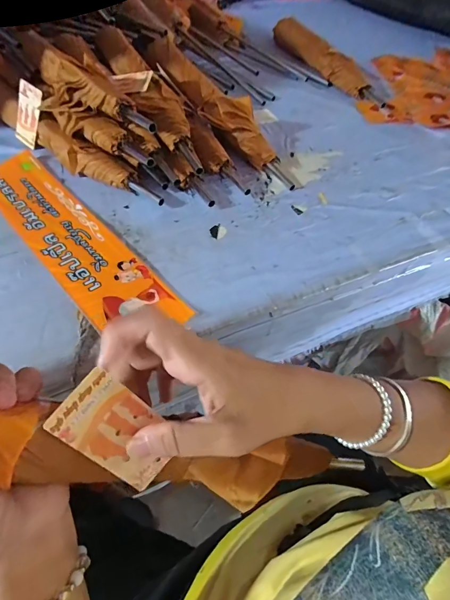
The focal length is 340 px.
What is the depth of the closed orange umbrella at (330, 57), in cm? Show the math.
Opposite edges: (275, 24), (386, 103)
Actual span ~ 25.8 cm
Span in the image = sqrt((386 - 275)**2 + (103 - 24)**2) = 136 px
Depth = focal length * actual span / span in the image = 340 * 25.8 / 136 = 64.5 cm
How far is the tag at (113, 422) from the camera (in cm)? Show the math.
Opposite edges: (67, 397), (164, 468)
Actual span ~ 7.0 cm
Span in the image = sqrt((164 - 67)**2 + (468 - 397)**2) = 120 px
Depth = focal length * actual span / span in the image = 340 * 7.0 / 120 = 19.8 cm
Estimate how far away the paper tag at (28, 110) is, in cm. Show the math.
Opposite edges: (31, 84), (25, 145)
Actual span ~ 8.1 cm
Span in the image = sqrt((31 - 25)**2 + (145 - 84)**2) = 61 px
Depth = focal length * actual span / span in the image = 340 * 8.1 / 61 = 45.1 cm
